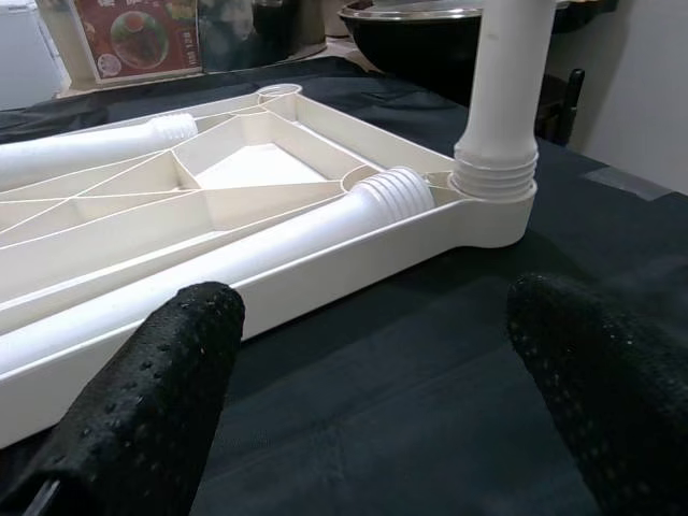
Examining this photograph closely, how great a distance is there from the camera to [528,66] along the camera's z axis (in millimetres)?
215

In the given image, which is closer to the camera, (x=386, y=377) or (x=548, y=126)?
(x=386, y=377)

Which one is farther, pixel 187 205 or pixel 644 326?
pixel 187 205

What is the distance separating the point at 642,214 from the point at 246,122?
0.33 m

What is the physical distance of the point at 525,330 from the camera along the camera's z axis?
0.09 m

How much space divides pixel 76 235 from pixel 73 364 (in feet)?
0.36

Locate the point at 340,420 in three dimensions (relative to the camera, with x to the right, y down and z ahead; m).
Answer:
(-0.004, 0.064, 0.176)

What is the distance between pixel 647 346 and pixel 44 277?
0.29 metres

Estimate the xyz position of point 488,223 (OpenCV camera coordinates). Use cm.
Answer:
(7.7, -2.0, 24.7)

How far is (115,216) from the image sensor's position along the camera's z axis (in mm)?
259

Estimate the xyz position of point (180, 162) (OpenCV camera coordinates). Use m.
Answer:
(-0.132, -0.075, 0.339)

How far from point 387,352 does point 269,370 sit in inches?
2.13

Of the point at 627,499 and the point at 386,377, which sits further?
the point at 386,377

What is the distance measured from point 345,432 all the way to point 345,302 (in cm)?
7.5

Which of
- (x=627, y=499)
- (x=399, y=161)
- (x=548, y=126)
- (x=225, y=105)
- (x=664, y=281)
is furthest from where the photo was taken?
(x=548, y=126)

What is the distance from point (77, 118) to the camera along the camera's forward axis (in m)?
0.52

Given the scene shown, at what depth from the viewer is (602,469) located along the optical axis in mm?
70

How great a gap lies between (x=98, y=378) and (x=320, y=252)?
148 millimetres

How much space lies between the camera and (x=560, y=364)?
81mm

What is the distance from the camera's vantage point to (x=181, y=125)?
373mm

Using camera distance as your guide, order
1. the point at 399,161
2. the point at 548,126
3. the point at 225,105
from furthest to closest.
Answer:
1. the point at 548,126
2. the point at 225,105
3. the point at 399,161

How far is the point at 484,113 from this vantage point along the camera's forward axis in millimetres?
232

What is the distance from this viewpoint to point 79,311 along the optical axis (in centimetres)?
18.7
